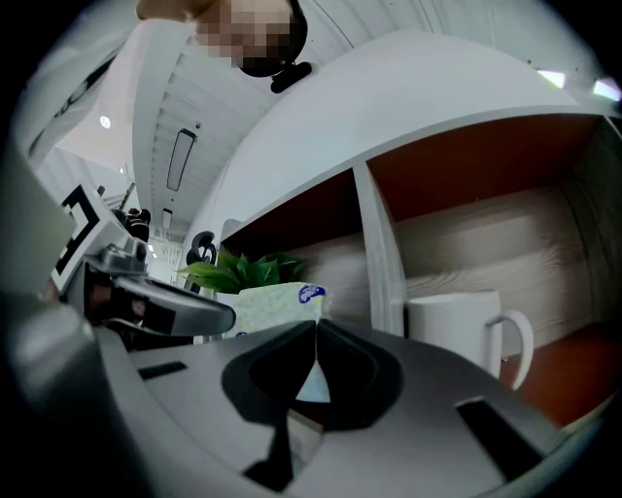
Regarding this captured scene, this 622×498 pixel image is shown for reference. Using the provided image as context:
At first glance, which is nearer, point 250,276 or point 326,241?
point 250,276

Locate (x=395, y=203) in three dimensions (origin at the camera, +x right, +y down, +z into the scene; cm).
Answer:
(9.9, -5.3, 16.1)

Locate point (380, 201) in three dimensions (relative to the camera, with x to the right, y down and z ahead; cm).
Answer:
(5.7, -3.9, 11.6)

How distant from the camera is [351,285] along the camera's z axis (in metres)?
0.23

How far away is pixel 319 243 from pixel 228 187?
3.575 feet

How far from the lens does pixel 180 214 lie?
9.596 ft

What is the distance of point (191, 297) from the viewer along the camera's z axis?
0.09 m

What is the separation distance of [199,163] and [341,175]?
264.5 cm

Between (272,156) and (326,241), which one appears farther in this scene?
(272,156)

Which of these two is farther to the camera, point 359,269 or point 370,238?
point 359,269

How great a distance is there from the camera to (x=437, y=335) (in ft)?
0.26

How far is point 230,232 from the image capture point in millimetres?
251

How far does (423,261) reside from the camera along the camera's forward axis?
0.570ft

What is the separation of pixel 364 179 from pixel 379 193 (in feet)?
0.10

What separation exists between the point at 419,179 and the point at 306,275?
24.1 cm

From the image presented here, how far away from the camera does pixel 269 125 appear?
876 millimetres

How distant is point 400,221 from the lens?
202 mm
